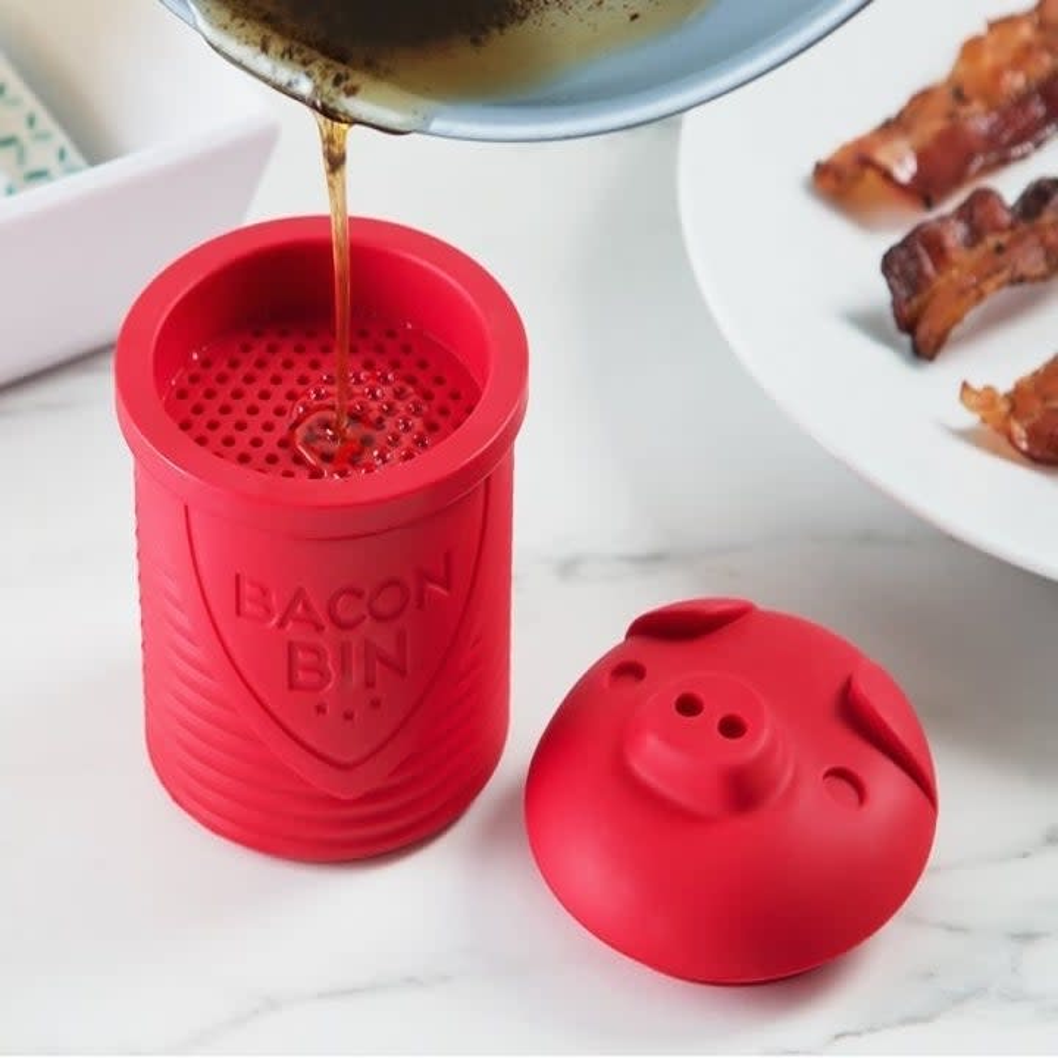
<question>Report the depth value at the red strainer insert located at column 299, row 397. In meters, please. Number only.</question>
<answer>0.70</answer>
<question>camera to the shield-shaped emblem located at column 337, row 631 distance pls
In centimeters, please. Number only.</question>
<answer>67</answer>
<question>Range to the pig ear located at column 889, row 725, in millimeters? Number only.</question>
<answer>688</answer>
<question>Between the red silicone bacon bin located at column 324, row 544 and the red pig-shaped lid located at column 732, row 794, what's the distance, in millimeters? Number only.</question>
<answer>103</answer>
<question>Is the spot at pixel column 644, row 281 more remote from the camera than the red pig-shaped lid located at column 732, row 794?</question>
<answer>yes</answer>
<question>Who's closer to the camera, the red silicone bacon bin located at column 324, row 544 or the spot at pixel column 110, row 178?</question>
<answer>red silicone bacon bin located at column 324, row 544</answer>
